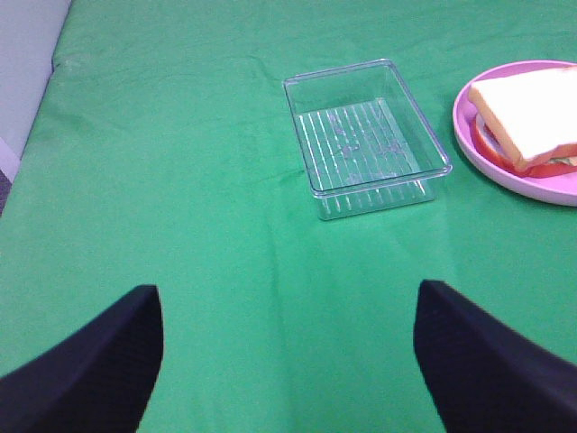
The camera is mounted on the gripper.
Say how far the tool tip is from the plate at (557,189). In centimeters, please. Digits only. 38.3
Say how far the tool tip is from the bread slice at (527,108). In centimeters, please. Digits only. 42.9
